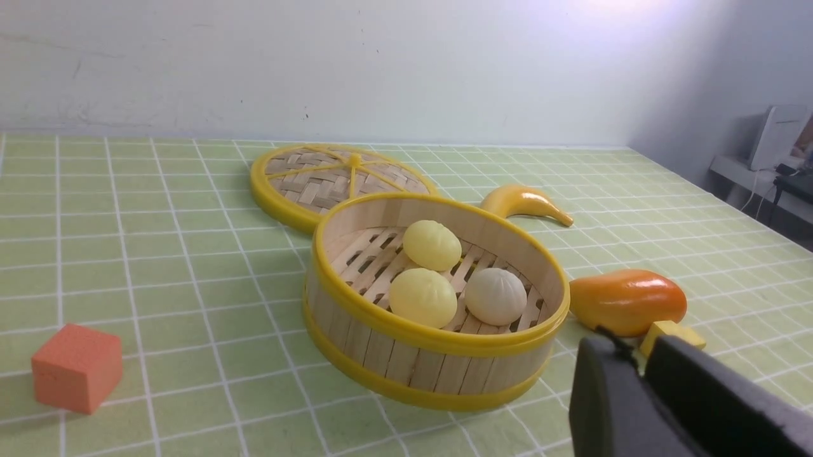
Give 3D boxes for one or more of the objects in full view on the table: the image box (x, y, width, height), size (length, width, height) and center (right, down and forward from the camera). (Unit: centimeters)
1. red block: [31, 324, 92, 90]; [3.8, 3.2, 3.4]; [-19.8, 8.8, 35.0] cm

